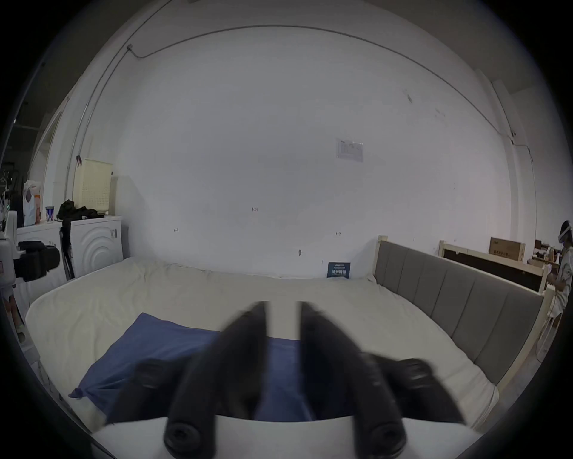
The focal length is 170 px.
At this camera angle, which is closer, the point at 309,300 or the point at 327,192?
the point at 309,300

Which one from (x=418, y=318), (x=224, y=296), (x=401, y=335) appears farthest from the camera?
(x=224, y=296)

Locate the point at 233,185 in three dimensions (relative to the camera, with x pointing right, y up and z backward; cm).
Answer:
(-38.0, 31.7, -115.1)

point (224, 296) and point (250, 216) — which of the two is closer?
point (224, 296)

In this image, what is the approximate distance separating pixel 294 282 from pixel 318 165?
2.741ft

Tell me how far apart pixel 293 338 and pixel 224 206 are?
0.96 m

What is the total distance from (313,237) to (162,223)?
3.987 feet

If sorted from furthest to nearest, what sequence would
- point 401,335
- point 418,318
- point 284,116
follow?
point 284,116, point 418,318, point 401,335

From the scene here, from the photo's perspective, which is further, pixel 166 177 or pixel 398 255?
pixel 166 177

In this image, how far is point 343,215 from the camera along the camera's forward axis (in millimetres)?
1197

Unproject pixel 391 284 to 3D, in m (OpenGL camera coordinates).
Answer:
(0.648, -0.336, -0.891)

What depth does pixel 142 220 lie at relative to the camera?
114.9 centimetres

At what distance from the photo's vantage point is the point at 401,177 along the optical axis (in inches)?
46.48

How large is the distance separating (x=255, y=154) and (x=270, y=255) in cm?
73.5

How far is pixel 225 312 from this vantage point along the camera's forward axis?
0.65m

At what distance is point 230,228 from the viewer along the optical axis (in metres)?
1.18

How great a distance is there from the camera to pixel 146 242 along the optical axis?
116.7cm

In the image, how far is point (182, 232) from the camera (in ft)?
3.83

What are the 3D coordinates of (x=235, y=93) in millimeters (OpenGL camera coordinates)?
(-419, 1128, -1061)

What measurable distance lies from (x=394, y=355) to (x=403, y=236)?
1.10 m

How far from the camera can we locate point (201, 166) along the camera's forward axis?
1.12 meters

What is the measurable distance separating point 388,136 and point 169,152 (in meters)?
1.86

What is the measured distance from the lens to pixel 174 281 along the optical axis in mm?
830
